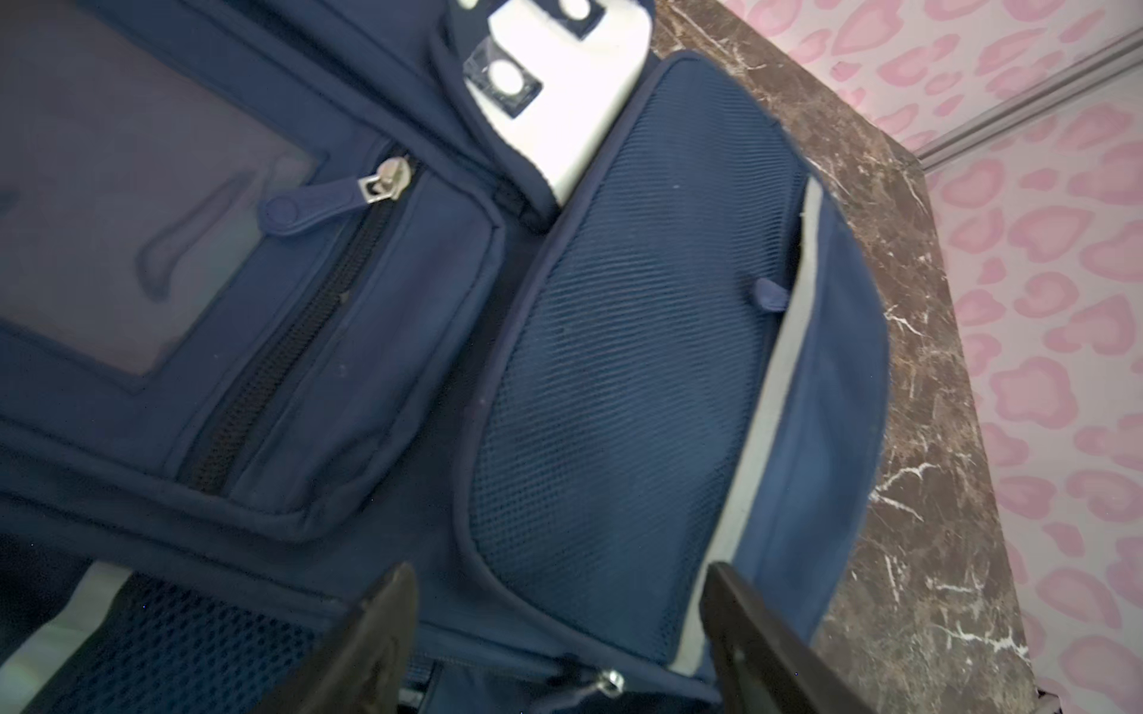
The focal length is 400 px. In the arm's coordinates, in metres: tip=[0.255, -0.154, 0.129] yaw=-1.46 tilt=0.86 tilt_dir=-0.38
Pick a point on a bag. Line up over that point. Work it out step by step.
Bag: pixel (530, 395)
Where the gripper would land: (511, 567)
Offset right in the image ≈ 0.003 m
Offset up in the image ≈ 0.047 m
Image right, in the arm's axes = (cos(yaw), sin(yaw)) = (cos(-1.46), sin(-1.46)) = (0.111, -0.994)
Image up, in the arm's axes = (-sin(yaw), cos(yaw)) = (0.994, 0.111)
Move = offset right × image right + offset up × image up = 0.003 × (0.111, -0.994) + 0.047 × (0.994, 0.111) = (0.047, 0.002) m
Target = tip + move = (0.255, -0.154) + (0.047, 0.002) = (0.302, -0.152) m
Length of the move = √(0.047² + 0.002²) = 0.047 m
Lined up before moving (within 0.02 m)? 0.047 ≥ 0.02, so no
